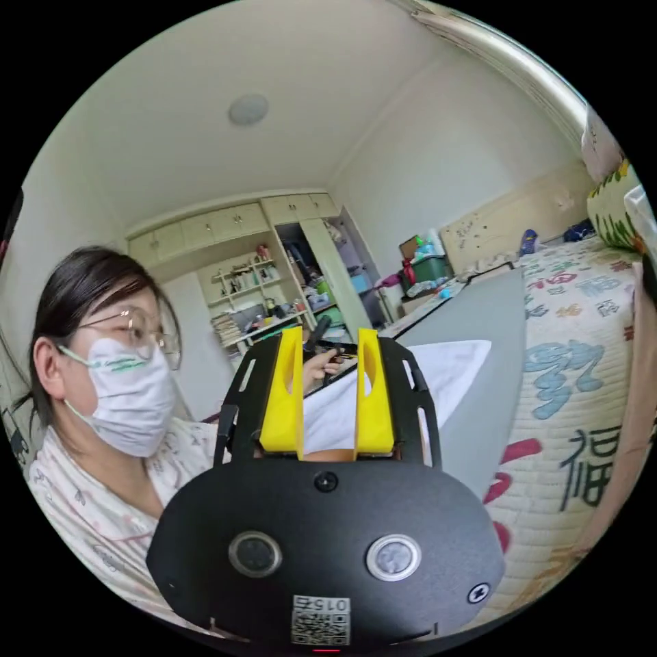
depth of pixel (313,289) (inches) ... 153.9
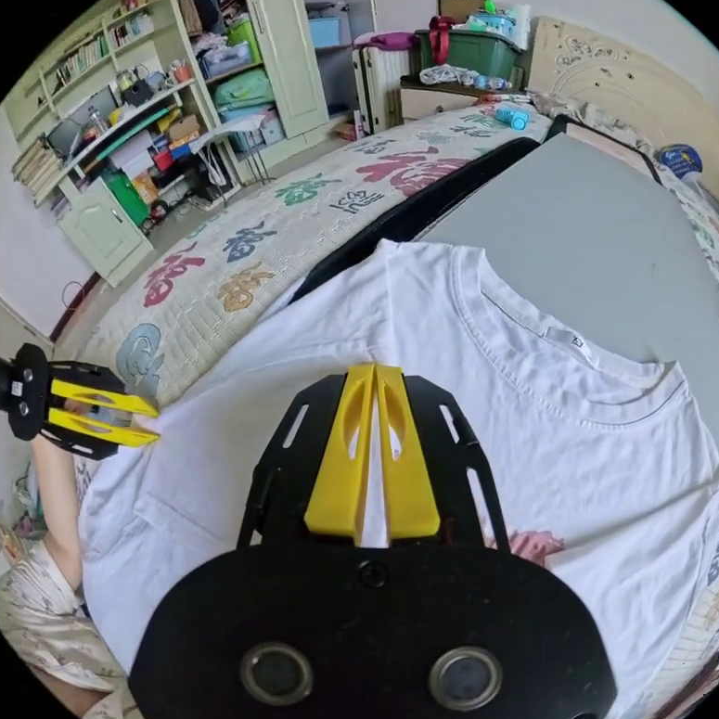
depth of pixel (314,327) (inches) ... 12.4
